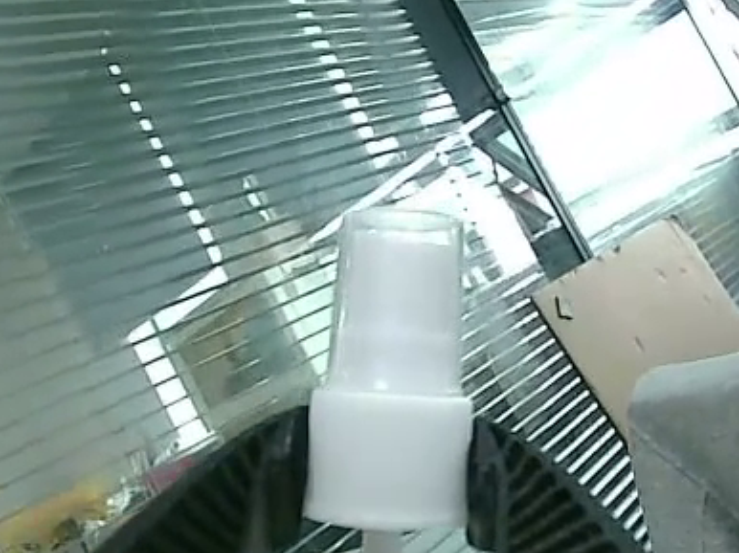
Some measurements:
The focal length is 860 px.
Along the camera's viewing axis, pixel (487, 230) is 111 centimeters out.
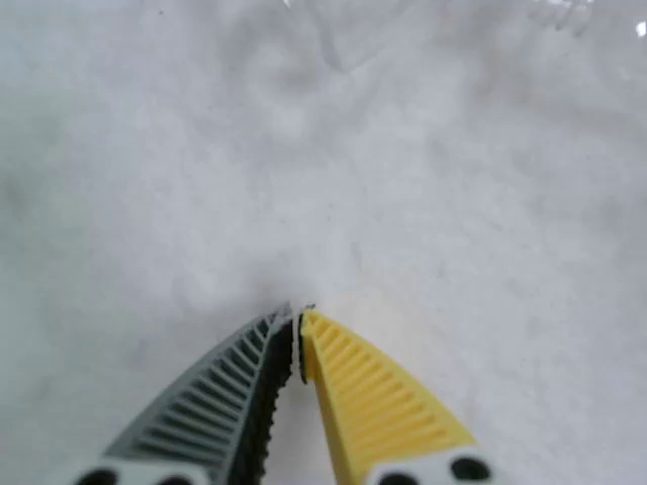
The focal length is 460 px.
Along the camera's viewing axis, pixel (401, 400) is 11 centimeters out.
